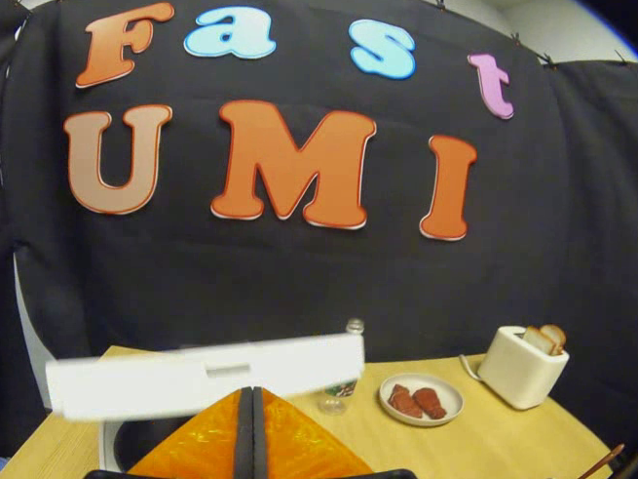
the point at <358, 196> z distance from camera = 73.2 centimetres
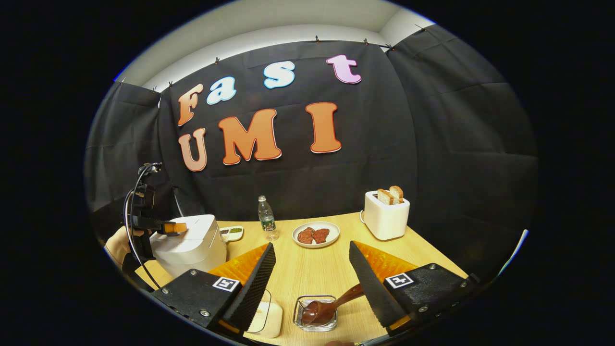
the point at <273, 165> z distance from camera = 81.5 centimetres
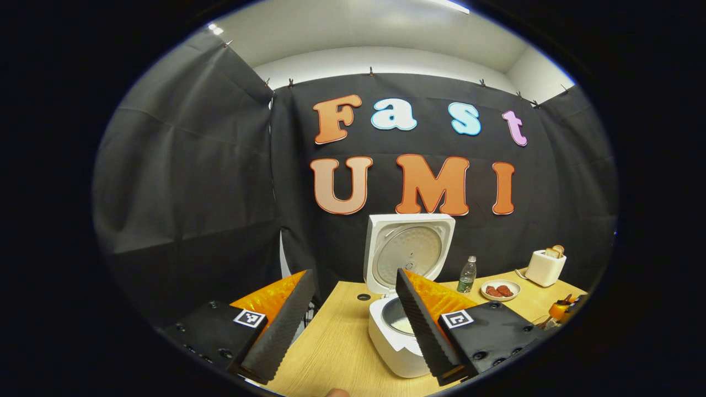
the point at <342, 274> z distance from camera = 92.9 centimetres
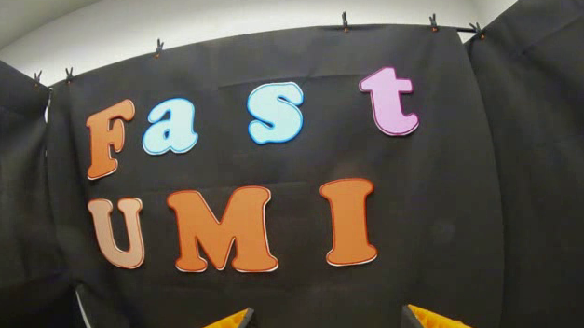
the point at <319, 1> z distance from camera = 180.1 centimetres
